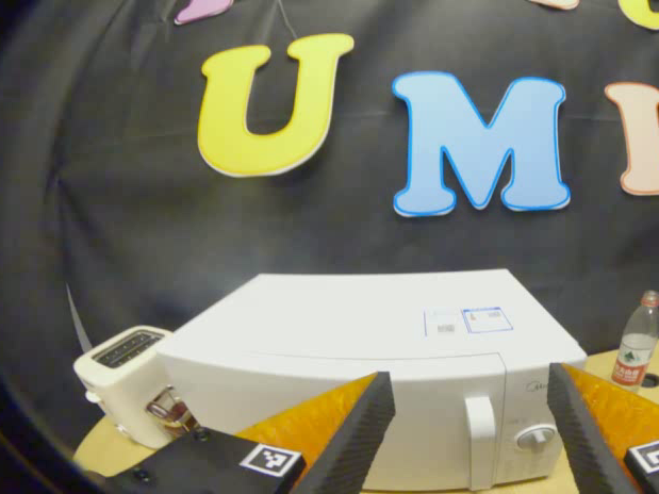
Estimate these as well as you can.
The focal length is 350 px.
Query: I'd like to know the distance between the surface at (567, 264) and the surface at (234, 77).
Result: 32.8 inches.
Query: From the camera, how far is the surface at (433, 376)?
Result: 9.7 inches.
Query: What's the distance from my viewpoint to the surface at (545, 32)?
Result: 19.1 inches.
Query: how far away is the surface at (379, 138) from the surface at (545, 32)
Result: 18.4 inches.
Query: How far is the surface at (393, 184) from where the picture was taken?
Result: 24.0 inches.
Query: Distance from the surface at (393, 184) to the surface at (433, 376)?
Result: 17.4 inches.
